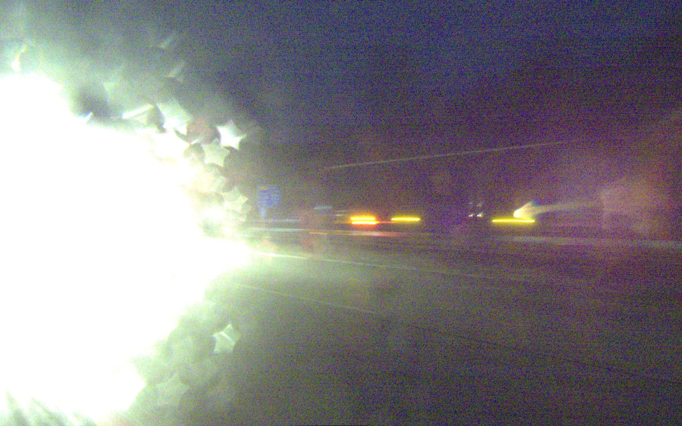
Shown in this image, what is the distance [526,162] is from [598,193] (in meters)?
2.85

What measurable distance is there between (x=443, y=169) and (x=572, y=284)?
10.8m

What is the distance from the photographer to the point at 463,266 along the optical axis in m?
9.32

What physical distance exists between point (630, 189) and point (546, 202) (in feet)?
8.85

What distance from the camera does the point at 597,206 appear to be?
535 inches

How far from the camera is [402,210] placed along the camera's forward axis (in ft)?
62.7

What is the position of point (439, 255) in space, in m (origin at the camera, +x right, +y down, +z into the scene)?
(3.06, 1.25, 10.38)

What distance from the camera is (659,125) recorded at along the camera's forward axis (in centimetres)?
2239

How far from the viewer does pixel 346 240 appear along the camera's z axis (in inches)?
483

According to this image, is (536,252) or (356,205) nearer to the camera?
(536,252)

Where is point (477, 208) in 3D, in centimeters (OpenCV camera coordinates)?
(660, -15, 1648)

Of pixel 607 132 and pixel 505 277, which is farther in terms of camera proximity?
pixel 607 132

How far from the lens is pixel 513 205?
15.5 metres

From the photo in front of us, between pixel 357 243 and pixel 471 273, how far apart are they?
4063 mm

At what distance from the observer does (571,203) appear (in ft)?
46.4

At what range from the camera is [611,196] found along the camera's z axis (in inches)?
525

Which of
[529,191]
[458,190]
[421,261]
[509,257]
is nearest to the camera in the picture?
[509,257]

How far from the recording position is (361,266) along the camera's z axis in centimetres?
1115

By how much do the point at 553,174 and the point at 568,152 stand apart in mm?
983

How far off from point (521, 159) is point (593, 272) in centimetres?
871

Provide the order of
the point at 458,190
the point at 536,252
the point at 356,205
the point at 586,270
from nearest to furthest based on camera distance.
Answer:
the point at 586,270, the point at 536,252, the point at 458,190, the point at 356,205

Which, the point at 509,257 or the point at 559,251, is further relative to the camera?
the point at 509,257

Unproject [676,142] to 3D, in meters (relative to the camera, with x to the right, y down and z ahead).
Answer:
(23.59, -4.66, 24.52)
